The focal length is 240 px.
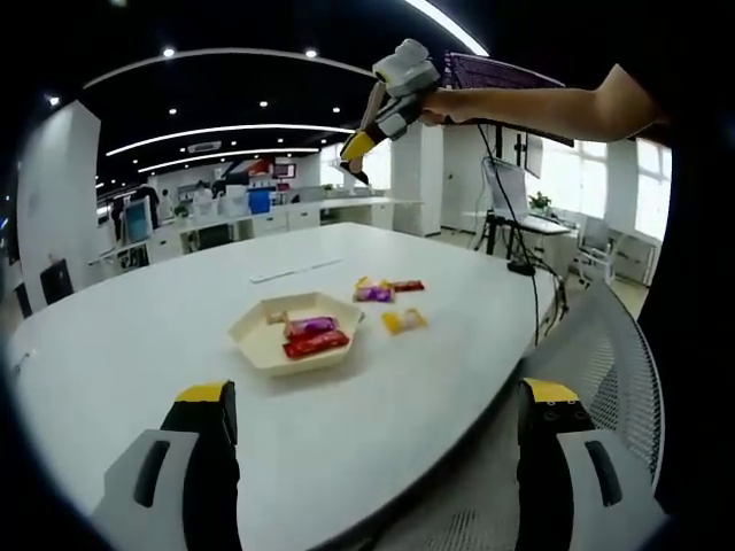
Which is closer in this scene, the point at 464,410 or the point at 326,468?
the point at 326,468

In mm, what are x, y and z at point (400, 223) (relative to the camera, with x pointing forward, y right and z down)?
(4623, 453, -1097)

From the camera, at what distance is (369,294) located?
0.49 meters

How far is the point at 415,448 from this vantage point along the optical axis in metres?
0.20

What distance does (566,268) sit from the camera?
1.86m

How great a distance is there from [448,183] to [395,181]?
4.118ft

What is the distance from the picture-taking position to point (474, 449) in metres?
0.20

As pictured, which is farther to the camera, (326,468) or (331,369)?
(331,369)

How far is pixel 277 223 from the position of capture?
2.34 metres

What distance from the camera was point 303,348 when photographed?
1.043 feet

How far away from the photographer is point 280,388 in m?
0.26

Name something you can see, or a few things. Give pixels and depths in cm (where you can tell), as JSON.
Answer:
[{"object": "tray", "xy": [255, 341], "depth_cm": 34.3}, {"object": "tabletop", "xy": [138, 333]}]

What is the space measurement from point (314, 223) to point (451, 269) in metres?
2.21

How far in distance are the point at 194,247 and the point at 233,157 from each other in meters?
4.41

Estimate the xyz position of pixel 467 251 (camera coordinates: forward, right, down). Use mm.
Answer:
(868, 343, -105)

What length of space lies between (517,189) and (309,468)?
125.9 cm

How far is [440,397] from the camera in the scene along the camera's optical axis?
258 millimetres

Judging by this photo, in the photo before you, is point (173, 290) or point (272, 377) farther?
point (173, 290)
